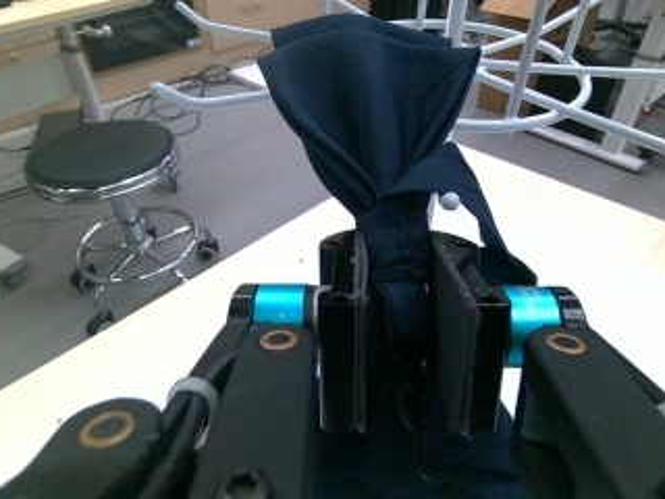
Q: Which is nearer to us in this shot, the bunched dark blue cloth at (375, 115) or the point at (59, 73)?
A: the bunched dark blue cloth at (375, 115)
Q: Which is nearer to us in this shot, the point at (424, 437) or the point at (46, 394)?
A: the point at (424, 437)
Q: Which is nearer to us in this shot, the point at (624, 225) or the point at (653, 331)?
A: the point at (653, 331)
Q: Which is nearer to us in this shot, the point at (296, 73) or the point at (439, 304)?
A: the point at (439, 304)
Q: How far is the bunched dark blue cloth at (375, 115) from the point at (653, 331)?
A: 32.0cm
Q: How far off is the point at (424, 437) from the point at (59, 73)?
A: 193.7cm
